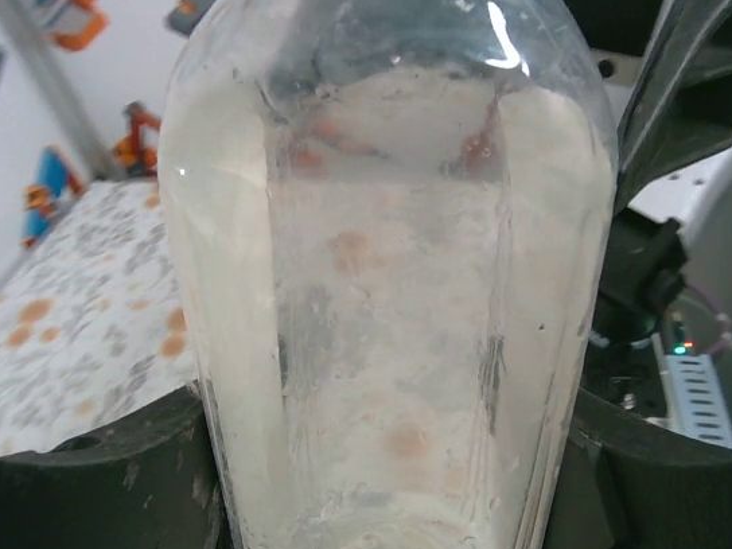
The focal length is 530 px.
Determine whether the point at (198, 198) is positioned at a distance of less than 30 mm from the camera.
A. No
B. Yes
A. No

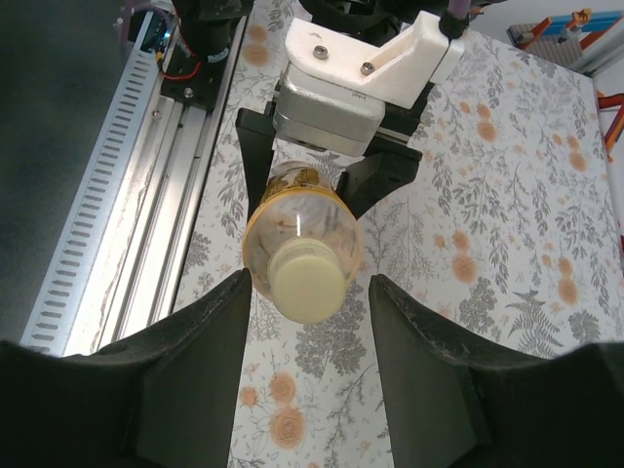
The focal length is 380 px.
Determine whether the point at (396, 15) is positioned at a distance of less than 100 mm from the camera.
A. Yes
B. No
B. No

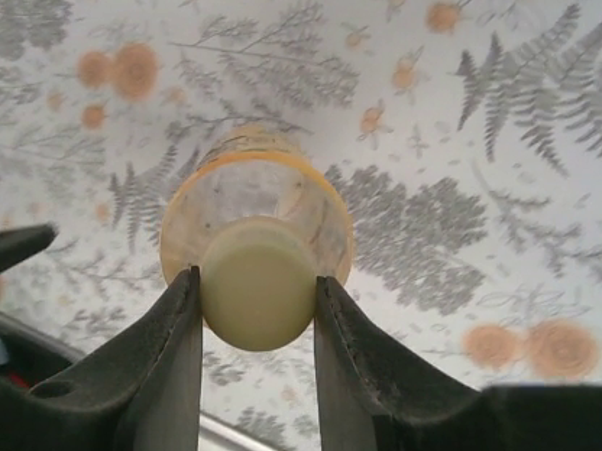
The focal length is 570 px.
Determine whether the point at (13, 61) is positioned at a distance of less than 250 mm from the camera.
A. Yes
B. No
B. No

